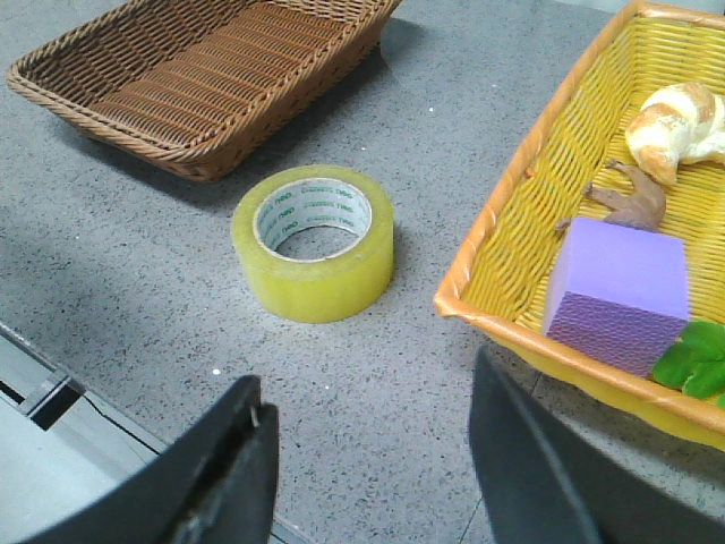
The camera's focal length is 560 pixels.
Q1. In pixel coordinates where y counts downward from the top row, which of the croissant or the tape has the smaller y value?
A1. the croissant

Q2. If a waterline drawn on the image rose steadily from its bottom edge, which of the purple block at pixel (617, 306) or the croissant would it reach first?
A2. the purple block

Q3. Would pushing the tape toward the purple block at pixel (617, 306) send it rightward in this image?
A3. yes

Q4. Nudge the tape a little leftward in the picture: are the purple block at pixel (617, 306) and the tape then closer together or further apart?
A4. further apart

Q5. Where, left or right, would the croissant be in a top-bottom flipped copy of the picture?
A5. right

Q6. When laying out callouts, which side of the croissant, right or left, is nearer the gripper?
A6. left

